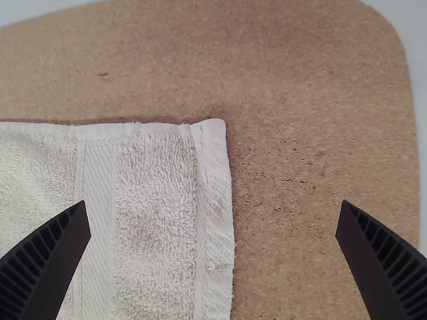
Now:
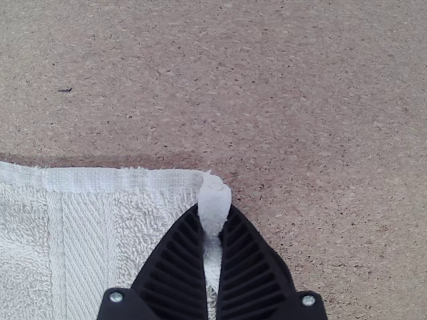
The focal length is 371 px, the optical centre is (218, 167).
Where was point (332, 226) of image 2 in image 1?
[278, 150]
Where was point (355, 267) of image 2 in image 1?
[301, 182]
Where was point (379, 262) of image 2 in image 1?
[320, 179]
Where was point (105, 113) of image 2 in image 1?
[128, 86]
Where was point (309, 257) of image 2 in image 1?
[263, 173]
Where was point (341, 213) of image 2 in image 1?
[285, 141]
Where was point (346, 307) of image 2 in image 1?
[298, 215]
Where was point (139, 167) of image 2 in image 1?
[148, 116]
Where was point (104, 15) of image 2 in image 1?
[128, 29]
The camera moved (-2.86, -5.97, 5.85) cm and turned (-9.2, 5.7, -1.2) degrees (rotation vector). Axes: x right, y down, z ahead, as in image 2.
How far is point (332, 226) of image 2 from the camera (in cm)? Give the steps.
Same point in image 1: (278, 150)
Lens distortion: too large to triangulate
Estimated depth ~ 12.7 cm
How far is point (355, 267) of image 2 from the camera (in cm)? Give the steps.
Same point in image 1: (301, 182)
Lens distortion: too large to triangulate
Estimated depth ~ 12.7 cm
